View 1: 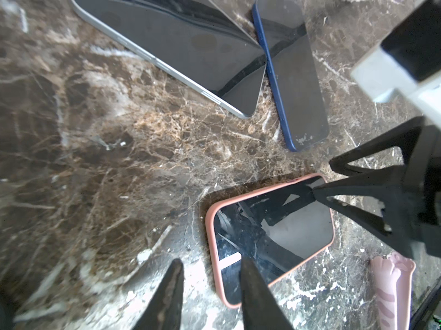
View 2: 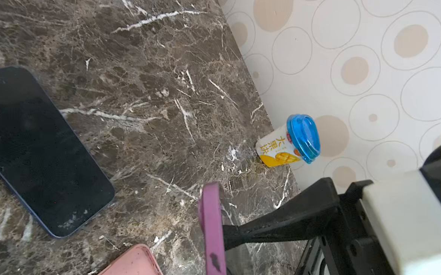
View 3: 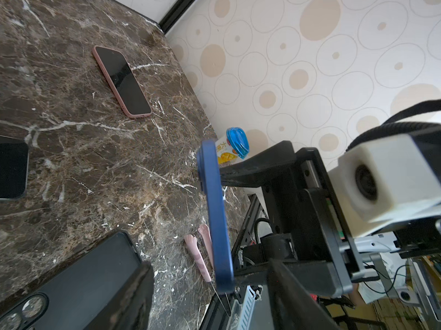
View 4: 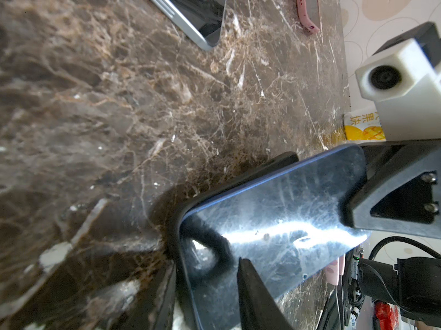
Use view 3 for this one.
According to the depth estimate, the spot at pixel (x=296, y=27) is 0.584 metres from the camera.
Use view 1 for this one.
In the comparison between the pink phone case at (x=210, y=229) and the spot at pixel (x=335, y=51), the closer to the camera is the pink phone case at (x=210, y=229).
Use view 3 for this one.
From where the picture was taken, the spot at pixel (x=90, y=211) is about 0.251 metres away.
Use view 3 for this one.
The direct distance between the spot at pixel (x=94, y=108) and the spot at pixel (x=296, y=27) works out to 0.606 metres.
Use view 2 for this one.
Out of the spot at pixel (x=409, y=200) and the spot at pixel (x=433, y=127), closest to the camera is the spot at pixel (x=409, y=200).
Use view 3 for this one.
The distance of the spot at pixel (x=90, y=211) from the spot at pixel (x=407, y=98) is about 0.798 metres.
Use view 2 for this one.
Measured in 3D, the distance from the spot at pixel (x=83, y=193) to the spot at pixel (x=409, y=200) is 0.263 metres.
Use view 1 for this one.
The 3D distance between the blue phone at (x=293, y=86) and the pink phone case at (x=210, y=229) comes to 0.159 metres.
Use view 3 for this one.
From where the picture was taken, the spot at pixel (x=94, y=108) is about 0.317 metres away.
